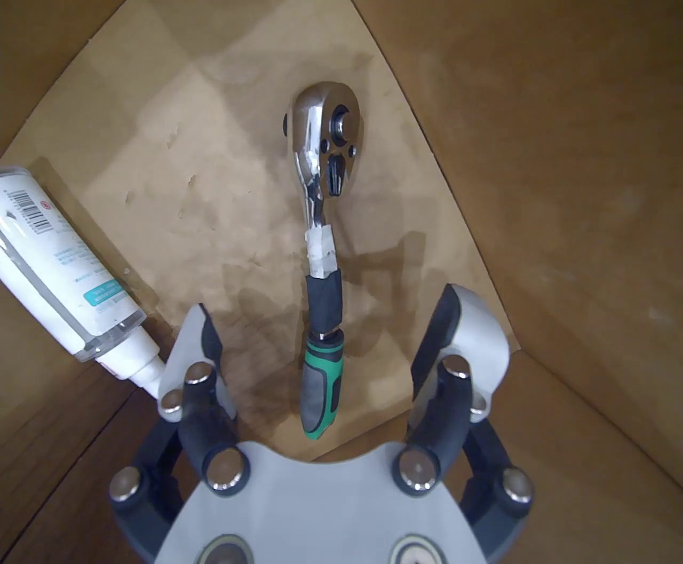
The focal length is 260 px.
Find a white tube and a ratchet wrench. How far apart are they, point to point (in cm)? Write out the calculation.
White tube: pixel (64, 267), depth: about 11.5 cm
Ratchet wrench: pixel (323, 267), depth: about 12.6 cm
Offset in the image plane: about 12.1 cm
Depth offset = 12.6 - 11.5 = 1.1 cm
Straight-line distance = sqrt(offset in the image plane^2 + depth offset^2) = sqrt(12.1^2 + 1.1^2) = 12.1 cm
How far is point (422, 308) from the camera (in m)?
0.168
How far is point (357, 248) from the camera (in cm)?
15.0
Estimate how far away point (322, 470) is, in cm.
5.8
